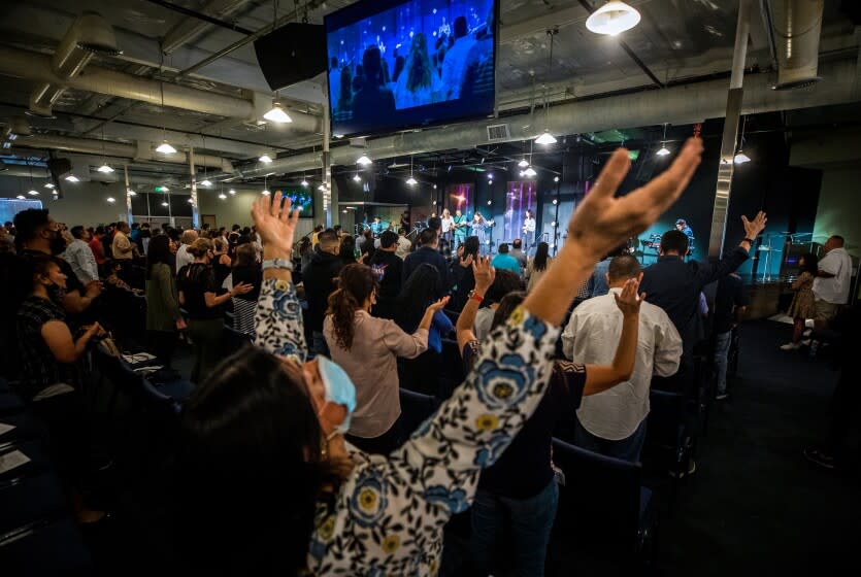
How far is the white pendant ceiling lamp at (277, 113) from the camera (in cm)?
460.2
